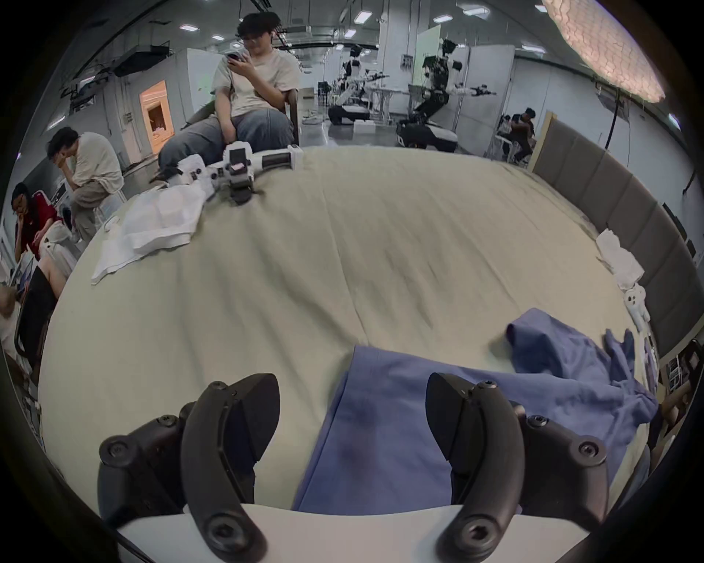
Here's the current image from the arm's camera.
Depth reading at pixel column 519, row 246 in centimetres? No need to be exact. Number only. 29
Work out how far pixel column 319, row 131 is from the camera's viewpoint. Answer in centimetres. No need to be exact. Number only. 265
What is the depth value of pixel column 433, row 228 in centimetres? No need to be exact. Number only. 30
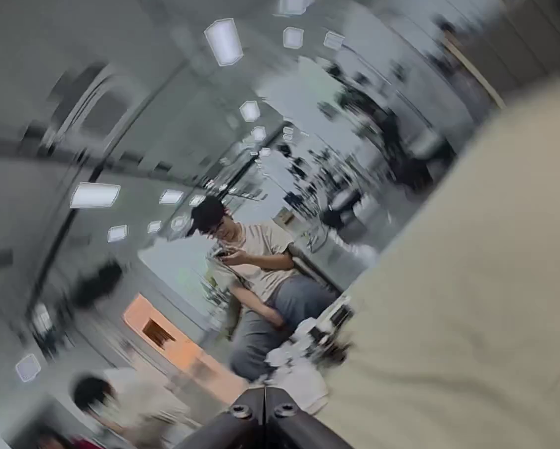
Depth reading at pixel column 441, row 247 in centimetres? No need to be exact. Number only. 69
Work out how far pixel column 338, row 72 is from the camera's viewpoint. Answer in centimetres. No need to be exact. Number only. 264
What is the depth value of pixel column 462, row 74 in centimetres? No need to be exact. Number only. 277
